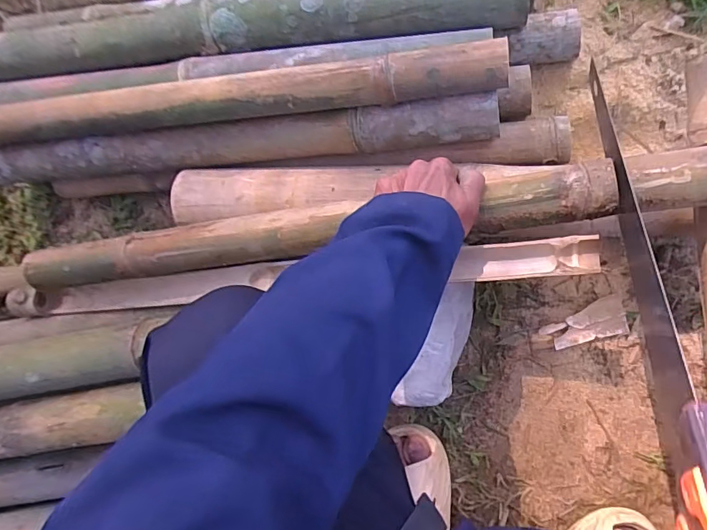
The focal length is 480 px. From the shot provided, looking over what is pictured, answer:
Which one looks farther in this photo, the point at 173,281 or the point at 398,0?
the point at 173,281

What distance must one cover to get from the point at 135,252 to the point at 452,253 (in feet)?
1.23

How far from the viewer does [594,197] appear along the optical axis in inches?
16.33

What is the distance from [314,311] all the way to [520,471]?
41.3 cm

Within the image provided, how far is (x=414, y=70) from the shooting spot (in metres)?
0.48

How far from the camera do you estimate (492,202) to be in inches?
17.84

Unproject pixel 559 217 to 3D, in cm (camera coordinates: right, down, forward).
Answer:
(19.9, -4.6, 43.7)

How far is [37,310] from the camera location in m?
0.69

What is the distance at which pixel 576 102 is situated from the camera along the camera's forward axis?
561 millimetres

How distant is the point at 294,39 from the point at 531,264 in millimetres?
374

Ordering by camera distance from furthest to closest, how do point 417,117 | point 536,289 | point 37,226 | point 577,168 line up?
point 37,226, point 536,289, point 417,117, point 577,168

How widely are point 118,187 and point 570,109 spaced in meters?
0.60

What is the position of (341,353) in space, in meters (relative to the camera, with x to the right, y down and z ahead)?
(-0.005, 0.056, 0.309)

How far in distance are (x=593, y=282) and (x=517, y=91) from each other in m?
0.25

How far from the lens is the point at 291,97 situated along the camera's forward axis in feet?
1.72

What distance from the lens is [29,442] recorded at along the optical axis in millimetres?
637

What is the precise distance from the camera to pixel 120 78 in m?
0.61

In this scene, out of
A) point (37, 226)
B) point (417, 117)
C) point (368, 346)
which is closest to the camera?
point (368, 346)

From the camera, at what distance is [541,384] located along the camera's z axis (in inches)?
22.86

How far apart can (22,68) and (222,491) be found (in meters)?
0.63

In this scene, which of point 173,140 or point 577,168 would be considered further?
point 173,140

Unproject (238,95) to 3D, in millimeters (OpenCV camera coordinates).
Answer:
(-117, -179, 532)

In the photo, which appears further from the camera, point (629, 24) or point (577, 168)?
point (629, 24)
